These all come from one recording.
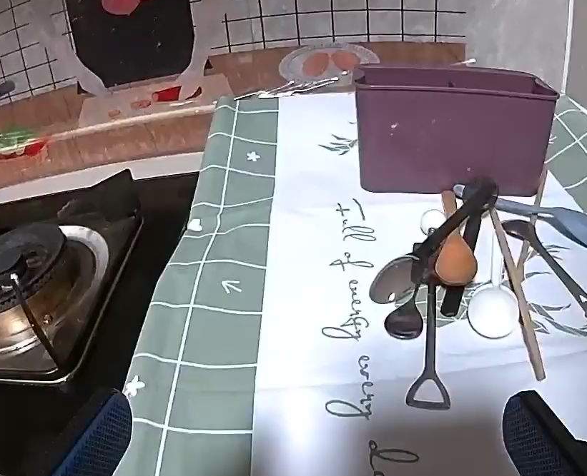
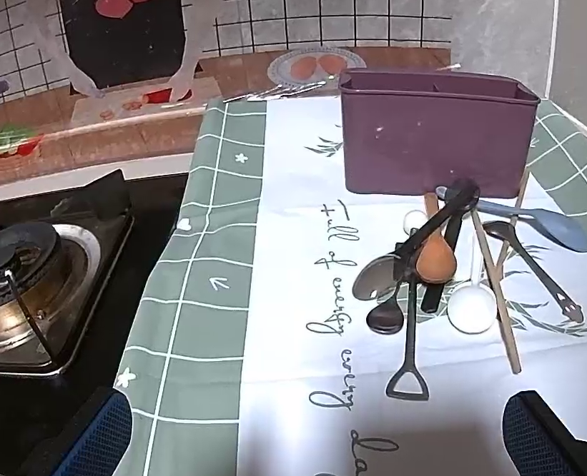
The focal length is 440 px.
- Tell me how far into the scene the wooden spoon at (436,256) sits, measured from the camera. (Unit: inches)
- 12.4 inches
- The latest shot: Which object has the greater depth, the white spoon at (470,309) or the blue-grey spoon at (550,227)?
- the blue-grey spoon
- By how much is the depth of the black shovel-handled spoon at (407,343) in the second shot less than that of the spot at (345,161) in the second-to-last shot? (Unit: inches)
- 7.7 inches
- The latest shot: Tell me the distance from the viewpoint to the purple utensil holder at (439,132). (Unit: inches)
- 14.8 inches
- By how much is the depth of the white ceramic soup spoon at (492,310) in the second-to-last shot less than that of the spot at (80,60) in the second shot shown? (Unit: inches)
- 8.8 inches
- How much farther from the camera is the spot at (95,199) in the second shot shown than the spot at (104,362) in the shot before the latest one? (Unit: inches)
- 4.7 inches
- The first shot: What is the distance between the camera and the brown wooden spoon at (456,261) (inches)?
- 11.6 inches
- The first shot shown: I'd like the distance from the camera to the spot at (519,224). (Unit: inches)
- 13.7 inches
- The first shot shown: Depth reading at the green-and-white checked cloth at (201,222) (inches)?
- 15.5 inches
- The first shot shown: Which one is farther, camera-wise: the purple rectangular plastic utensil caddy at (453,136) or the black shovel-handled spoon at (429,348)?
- the purple rectangular plastic utensil caddy
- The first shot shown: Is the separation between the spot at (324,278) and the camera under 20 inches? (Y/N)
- Y
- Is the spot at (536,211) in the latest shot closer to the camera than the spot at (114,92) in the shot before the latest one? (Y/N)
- Y
